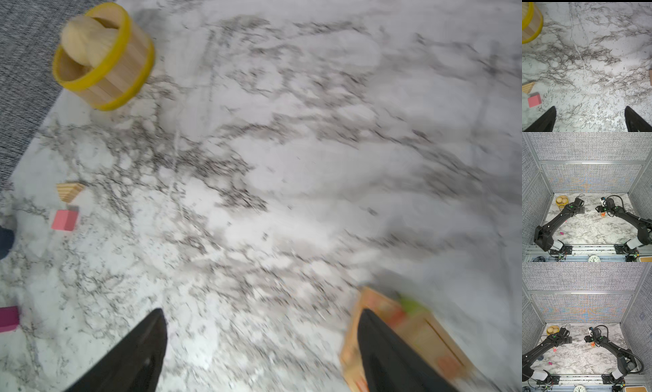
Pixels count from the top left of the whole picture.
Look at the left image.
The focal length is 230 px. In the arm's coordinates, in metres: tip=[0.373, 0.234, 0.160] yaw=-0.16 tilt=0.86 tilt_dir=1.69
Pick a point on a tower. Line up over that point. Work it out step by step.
Tower: at (431, 332)
Going straight down, the gripper lands at: (306, 298)
Error right in the image ≈ 0.078 m
Error up in the image ≈ -0.010 m
Image right, in the arm's axes = (cos(yaw), sin(yaw)) = (cos(-0.16), sin(-0.16)) = (0.987, -0.159)
Image up, in the arm's axes = (-sin(yaw), cos(yaw)) = (0.159, 0.987)
Move = error right × image right + error up × image up = 0.078 × (0.987, -0.159) + (-0.010) × (0.159, 0.987) = (0.075, -0.022) m
New position = tip + move = (0.373, 0.234) + (0.075, -0.022) = (0.448, 0.212) m
Distance to move = √(0.075² + (-0.022)²) = 0.078 m
Lined up already (within 0.02 m)? 0.078 ≥ 0.02, so no
